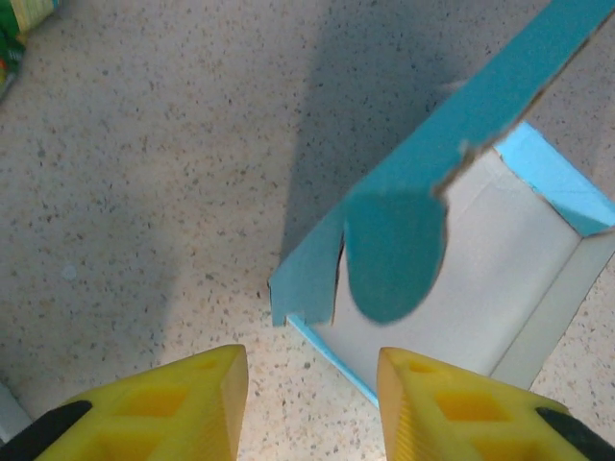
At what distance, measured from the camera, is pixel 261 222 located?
226 mm

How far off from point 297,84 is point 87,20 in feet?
0.455

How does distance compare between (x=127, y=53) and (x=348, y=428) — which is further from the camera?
(x=127, y=53)

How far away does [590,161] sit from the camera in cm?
29.6

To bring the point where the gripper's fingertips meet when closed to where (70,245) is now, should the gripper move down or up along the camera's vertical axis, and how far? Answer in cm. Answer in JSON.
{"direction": "up", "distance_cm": 2.6}

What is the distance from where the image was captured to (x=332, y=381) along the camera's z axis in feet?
0.692

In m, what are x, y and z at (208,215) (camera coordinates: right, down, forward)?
(-0.059, -0.008, 0.220)

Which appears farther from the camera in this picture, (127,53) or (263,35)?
(263,35)

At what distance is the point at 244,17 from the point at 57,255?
197 mm

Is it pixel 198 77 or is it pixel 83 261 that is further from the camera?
pixel 198 77

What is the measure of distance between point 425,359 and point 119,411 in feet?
0.199

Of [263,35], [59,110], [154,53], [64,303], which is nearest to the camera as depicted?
[64,303]

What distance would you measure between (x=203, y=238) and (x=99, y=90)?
11.2 centimetres

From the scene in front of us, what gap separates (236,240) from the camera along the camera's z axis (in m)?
0.220

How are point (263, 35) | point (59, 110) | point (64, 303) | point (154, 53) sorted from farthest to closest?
point (263, 35) → point (154, 53) → point (59, 110) → point (64, 303)

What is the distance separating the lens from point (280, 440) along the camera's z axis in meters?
0.198

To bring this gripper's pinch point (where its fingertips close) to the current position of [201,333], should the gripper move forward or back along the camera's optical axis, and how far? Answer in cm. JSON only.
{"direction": "forward", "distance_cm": 11.0}

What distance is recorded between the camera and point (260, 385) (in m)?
0.203

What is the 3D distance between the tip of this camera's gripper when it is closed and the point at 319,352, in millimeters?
126

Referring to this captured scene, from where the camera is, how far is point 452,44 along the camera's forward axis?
29.7 centimetres

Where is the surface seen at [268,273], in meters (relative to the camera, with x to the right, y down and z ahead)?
(-0.023, 0.025, 0.219)

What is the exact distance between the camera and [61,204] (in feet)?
0.672

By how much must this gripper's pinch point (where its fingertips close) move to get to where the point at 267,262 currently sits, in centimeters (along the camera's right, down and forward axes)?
(-2.5, -1.5, 12.8)

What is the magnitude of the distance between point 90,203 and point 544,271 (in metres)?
0.296

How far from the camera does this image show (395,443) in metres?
0.077

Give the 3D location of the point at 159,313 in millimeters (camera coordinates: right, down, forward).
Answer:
(-80, 45, 201)

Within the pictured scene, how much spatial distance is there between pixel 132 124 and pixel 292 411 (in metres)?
0.191
